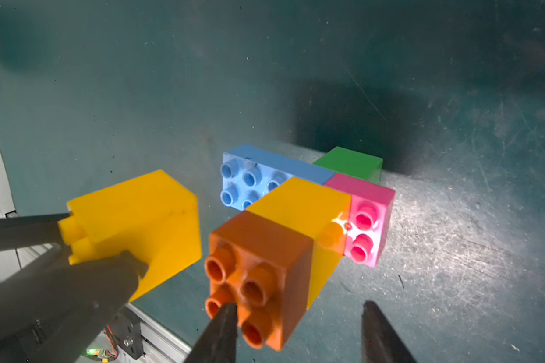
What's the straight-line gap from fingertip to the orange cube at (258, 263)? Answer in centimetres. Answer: Roughly 2.1 cm
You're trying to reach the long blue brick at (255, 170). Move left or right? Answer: Left
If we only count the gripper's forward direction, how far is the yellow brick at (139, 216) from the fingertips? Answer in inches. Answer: Roughly 1.0 in
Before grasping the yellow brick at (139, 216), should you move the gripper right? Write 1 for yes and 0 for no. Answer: 0
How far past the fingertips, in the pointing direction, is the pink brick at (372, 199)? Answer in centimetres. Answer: Roughly 4.9 cm
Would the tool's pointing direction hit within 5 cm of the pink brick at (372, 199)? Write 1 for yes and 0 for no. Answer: 1
